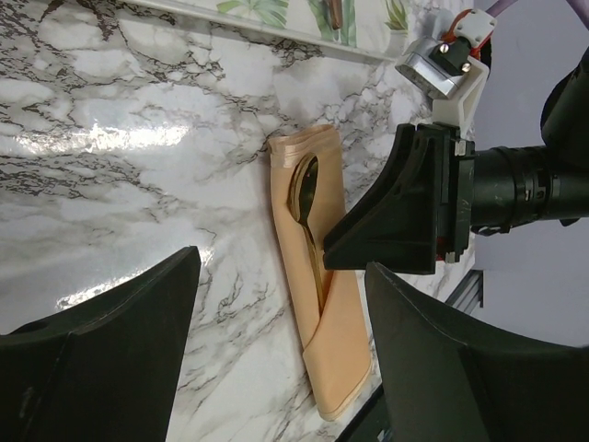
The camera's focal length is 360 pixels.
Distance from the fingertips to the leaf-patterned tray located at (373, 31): 12.9 inches.
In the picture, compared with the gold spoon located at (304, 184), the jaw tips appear lower.
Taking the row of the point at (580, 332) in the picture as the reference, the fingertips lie above it.
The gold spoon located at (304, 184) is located 4.9 inches from the end effector's fingertips.
